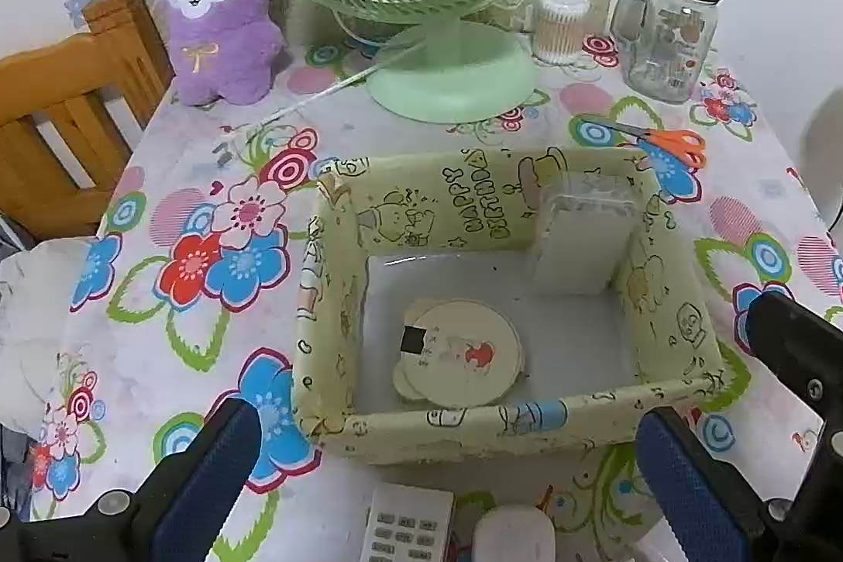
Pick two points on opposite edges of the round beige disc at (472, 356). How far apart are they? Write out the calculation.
Actual size ≈ 7.6 cm
Opposite edges: (403, 340), (524, 368)
Size in the image = √((524 − 403)² + (368 − 340)²) = 124 px
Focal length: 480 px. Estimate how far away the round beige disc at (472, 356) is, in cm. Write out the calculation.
Distance from the camera = focal length × actual size ÷ size in the image = 480 × 7.6 ÷ 124 = 29.4 cm
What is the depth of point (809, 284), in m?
0.324
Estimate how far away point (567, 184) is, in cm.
26.1
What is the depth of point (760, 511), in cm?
6.3
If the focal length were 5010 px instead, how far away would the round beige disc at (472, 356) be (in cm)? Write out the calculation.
Distance from the camera = focal length × actual size ÷ size in the image = 5010 × 7.6 ÷ 124 = 307.1 cm
